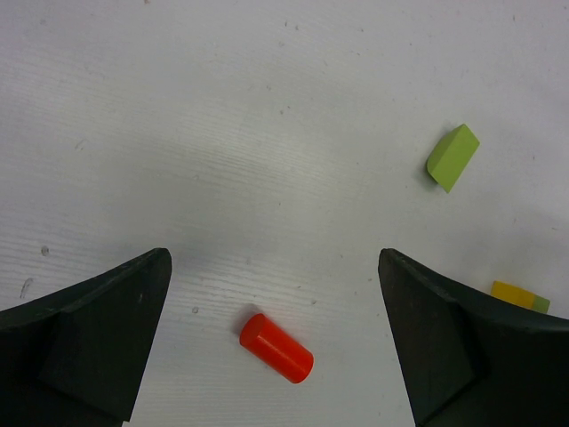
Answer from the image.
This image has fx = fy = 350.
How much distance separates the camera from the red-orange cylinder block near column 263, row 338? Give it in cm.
22.1 centimetres.
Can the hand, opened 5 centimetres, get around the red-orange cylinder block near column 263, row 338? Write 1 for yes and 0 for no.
1
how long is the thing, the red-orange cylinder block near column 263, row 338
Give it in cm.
That's around 5.4 centimetres.
